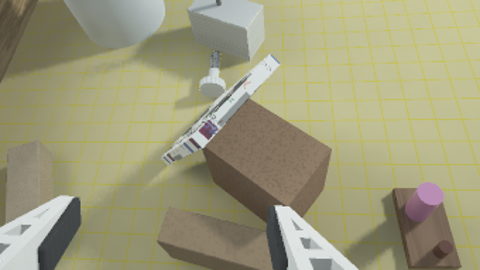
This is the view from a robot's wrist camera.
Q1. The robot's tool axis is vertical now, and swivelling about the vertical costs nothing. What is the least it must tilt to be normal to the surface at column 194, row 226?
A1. Approximately 0°

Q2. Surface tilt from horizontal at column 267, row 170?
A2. Approximately 0°

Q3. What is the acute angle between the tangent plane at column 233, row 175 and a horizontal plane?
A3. Approximately 89°

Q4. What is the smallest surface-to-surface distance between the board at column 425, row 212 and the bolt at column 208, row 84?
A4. Approximately 0.191 m

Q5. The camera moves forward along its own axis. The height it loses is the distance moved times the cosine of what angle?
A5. Approximately 30°

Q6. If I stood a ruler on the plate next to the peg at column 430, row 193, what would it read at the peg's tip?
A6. Approximately 0.040 m

